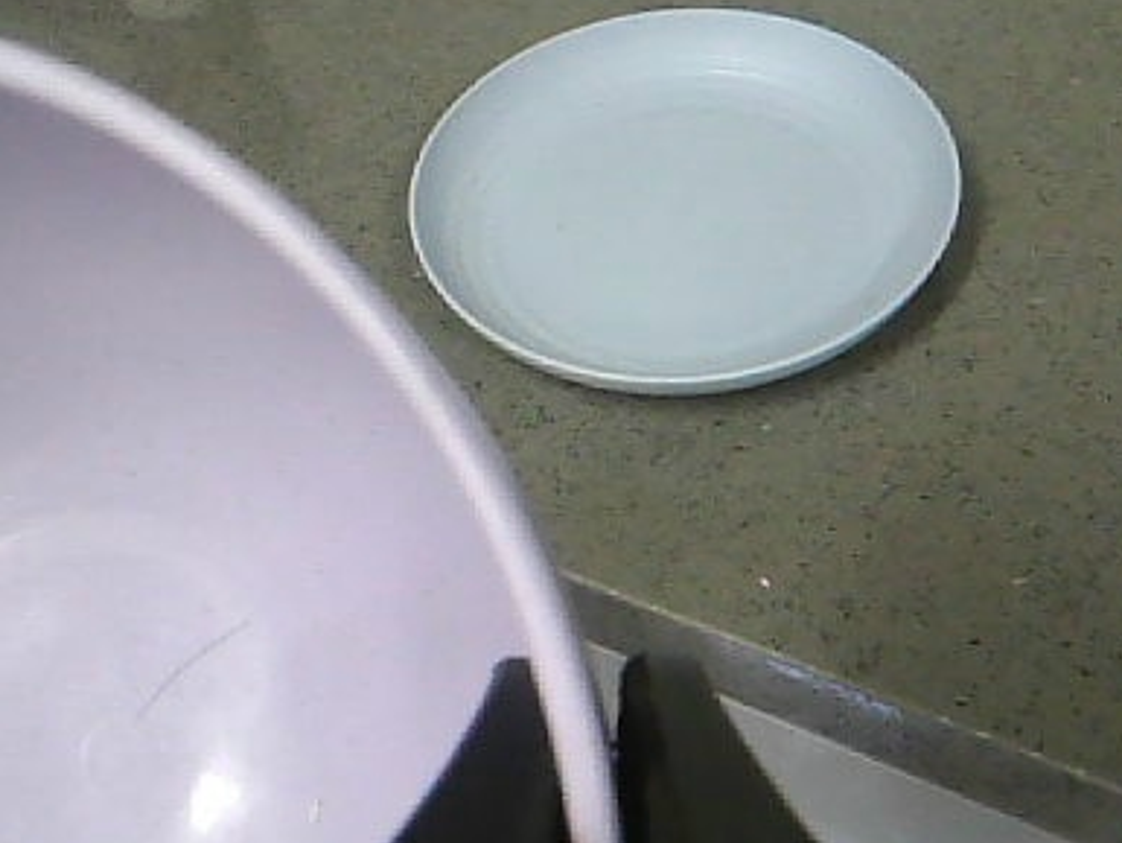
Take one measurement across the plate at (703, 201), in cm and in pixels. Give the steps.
True size ≈ 21.7 cm
Edges: (412, 201), (957, 201)
Size in the image = 957 - 412 = 545 px
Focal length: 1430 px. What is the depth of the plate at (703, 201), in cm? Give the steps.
Distance from the camera = focal length * true size / size in the image = 1430 * 21.7 / 545 = 56.9 cm
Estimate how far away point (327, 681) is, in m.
0.154
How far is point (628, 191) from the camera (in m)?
0.610
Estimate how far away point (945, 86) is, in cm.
64.4
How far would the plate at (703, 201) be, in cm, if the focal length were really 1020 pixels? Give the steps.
Distance from the camera = focal length * true size / size in the image = 1020 * 21.7 / 545 = 40.6 cm
